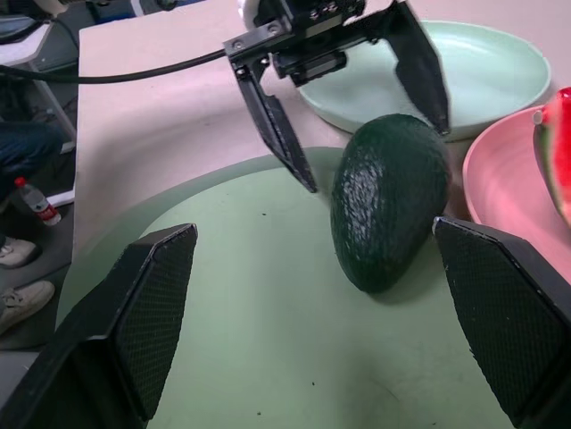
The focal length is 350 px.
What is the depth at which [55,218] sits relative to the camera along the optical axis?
4.549 ft

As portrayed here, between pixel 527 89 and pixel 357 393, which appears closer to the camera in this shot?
pixel 357 393

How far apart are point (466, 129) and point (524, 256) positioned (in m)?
0.184

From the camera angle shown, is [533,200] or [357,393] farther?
[533,200]

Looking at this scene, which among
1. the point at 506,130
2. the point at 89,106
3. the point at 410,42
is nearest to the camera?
the point at 410,42

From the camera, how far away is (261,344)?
0.521 feet

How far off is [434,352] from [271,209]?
11.5 centimetres

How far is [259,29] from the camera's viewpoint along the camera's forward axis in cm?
17.7

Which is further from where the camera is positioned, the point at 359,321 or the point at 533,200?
the point at 533,200

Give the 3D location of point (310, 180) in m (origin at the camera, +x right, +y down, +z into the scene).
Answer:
(0.015, -0.017, 0.181)

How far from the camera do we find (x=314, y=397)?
0.463 ft

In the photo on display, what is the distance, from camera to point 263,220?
210mm

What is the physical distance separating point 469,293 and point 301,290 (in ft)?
0.327

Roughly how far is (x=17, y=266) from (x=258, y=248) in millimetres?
1417

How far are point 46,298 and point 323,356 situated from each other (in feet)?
4.085

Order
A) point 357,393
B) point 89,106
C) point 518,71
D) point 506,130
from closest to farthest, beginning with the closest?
point 357,393 < point 506,130 < point 518,71 < point 89,106

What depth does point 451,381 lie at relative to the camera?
137mm

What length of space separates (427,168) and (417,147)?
0.011 metres

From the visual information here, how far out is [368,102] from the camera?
0.935ft

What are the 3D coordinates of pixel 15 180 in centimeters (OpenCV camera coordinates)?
(-77.3, -10.0, 102.3)

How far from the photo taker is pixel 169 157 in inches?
11.02

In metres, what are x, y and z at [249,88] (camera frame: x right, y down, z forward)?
(-0.016, -0.065, 0.183)

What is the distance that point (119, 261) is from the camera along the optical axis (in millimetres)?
72
